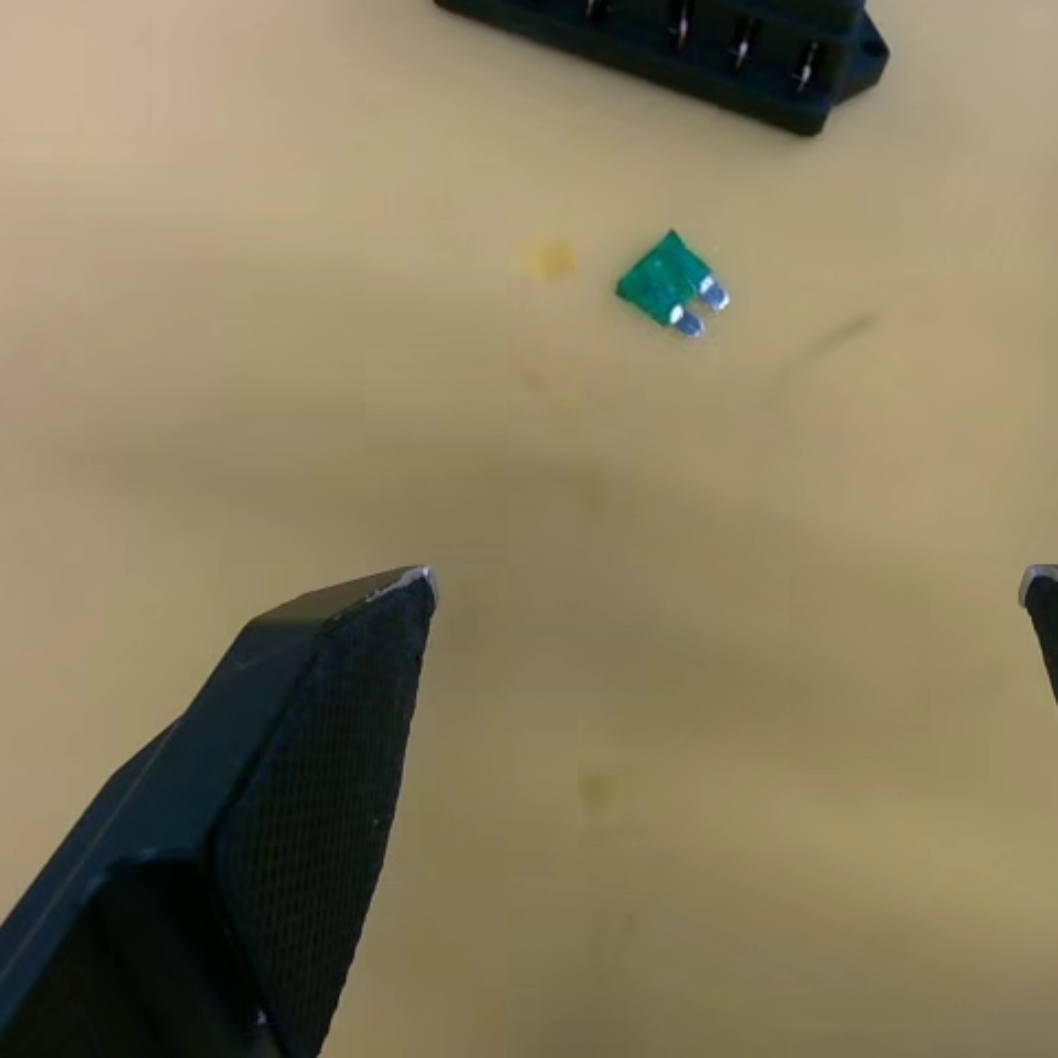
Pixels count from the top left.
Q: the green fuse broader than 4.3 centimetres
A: no
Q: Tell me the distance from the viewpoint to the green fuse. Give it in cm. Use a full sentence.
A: The distance between the camera and the green fuse comes out to 18.0 centimetres.
